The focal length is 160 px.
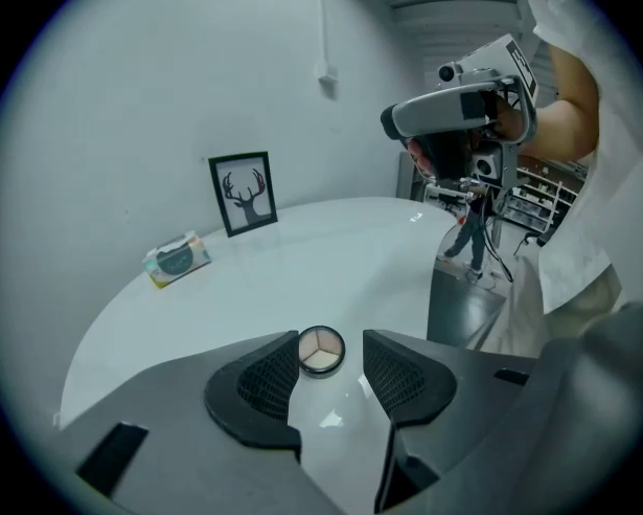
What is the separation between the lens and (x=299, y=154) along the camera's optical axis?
56.1 cm

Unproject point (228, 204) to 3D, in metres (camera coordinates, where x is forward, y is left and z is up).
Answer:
(0.359, 0.238, 0.134)

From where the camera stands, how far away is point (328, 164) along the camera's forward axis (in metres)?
0.686

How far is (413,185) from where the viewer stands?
1.363 m

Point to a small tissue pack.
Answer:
(178, 259)

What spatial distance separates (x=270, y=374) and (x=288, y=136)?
674 mm

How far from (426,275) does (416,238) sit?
15.1 cm

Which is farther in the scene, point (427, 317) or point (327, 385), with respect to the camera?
point (427, 317)

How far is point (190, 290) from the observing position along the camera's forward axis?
226mm

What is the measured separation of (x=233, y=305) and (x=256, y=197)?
0.312 metres

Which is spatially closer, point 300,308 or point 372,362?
point 372,362

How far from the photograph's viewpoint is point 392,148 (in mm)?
1072

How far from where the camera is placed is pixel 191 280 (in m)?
0.249

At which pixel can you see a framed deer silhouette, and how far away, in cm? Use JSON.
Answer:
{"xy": [245, 194], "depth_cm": 37.8}

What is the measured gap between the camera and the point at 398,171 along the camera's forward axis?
49.52 inches

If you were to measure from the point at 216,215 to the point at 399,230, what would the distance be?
53.7 cm

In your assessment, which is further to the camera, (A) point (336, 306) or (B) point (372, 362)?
(A) point (336, 306)

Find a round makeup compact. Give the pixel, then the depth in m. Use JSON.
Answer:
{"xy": [320, 350], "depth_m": 0.134}

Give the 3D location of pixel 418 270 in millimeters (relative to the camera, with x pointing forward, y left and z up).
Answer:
(246, -168, -23)

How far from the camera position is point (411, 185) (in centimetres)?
128.7
